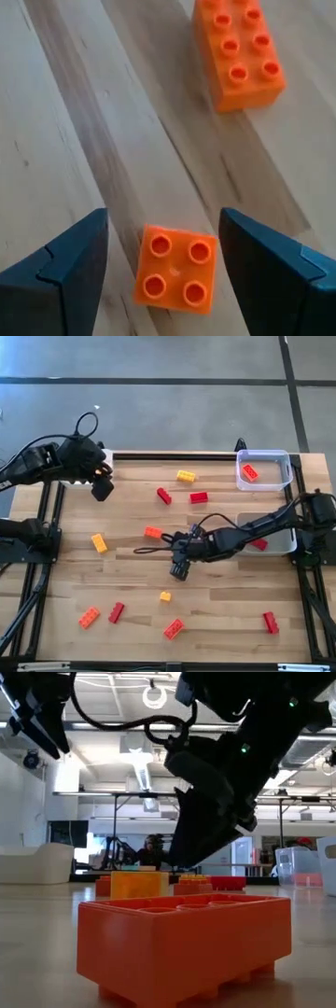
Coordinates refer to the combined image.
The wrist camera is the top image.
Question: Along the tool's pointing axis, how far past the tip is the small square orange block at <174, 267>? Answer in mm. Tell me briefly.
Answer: The small square orange block at <174, 267> is 6 mm ahead.

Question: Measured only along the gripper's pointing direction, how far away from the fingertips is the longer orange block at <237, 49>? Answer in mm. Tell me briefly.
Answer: That'd be 64 mm.

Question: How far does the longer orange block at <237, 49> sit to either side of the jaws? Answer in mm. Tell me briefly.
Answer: Approximately 38 mm right.

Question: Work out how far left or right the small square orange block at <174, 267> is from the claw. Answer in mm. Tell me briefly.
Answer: 5 mm right, more or less.

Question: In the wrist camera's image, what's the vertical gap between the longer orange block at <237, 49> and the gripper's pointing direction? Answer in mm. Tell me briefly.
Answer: That's 59 mm up, gripper frame.

